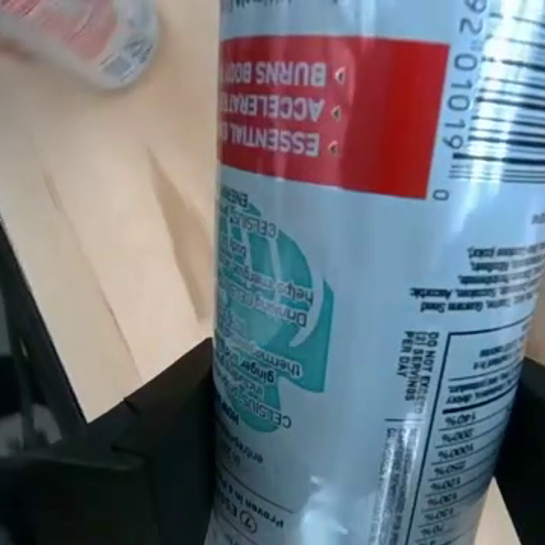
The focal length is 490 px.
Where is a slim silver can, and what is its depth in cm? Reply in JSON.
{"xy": [381, 260], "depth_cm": 6.4}
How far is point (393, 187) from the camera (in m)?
0.06
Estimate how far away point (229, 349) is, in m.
0.08
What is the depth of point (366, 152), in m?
0.06
